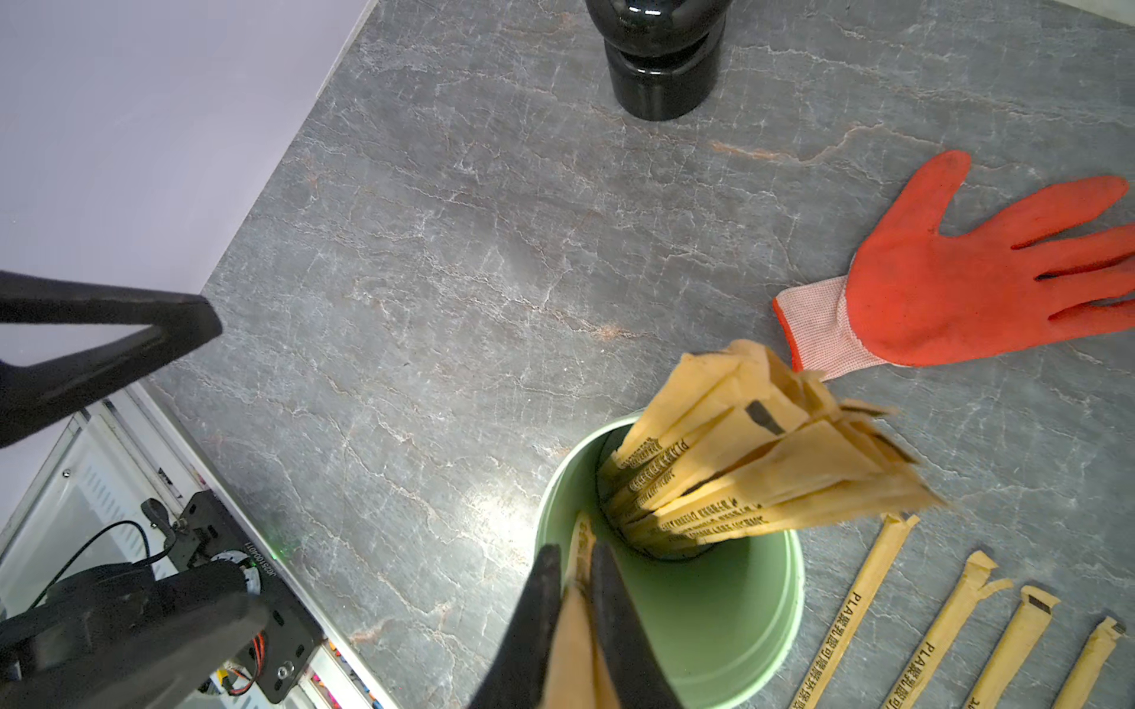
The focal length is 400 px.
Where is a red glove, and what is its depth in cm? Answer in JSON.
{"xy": [936, 299], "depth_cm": 26.5}
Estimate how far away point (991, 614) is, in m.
0.248
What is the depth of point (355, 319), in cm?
39.0
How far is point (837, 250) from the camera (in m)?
0.293
